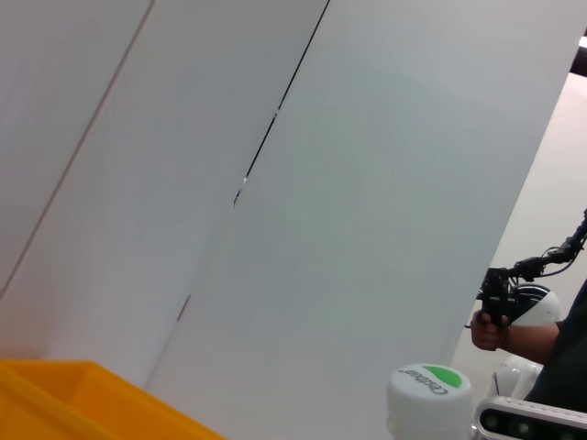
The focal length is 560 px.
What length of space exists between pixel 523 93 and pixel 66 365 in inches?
29.25

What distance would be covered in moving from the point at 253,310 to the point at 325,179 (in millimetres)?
231

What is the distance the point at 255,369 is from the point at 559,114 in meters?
2.939

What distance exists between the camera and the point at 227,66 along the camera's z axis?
27.15 inches

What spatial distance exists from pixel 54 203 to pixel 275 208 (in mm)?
419

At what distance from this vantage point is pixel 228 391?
83.1 cm

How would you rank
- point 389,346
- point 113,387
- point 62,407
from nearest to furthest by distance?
point 62,407, point 113,387, point 389,346

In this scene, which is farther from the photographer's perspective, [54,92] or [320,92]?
[320,92]

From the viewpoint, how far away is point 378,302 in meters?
0.835

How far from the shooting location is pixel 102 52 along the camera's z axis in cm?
47.9

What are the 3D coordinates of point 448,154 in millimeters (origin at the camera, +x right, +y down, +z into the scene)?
(249, -105, 863)

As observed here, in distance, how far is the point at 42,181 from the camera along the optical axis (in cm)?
47.3

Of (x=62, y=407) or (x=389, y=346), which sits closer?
(x=62, y=407)

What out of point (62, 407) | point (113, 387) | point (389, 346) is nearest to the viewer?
point (62, 407)

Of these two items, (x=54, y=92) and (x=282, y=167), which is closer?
(x=54, y=92)

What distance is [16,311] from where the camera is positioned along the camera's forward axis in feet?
1.664

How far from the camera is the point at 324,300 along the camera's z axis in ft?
2.762

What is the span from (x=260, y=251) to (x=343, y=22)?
395 mm

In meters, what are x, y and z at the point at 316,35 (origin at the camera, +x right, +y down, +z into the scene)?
(0.048, -0.302, 0.905)

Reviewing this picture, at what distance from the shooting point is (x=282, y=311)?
844 millimetres

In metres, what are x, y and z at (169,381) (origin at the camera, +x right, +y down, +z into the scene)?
(-0.177, 0.240, 0.842)

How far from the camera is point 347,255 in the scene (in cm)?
85.1

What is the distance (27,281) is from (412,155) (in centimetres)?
58.1
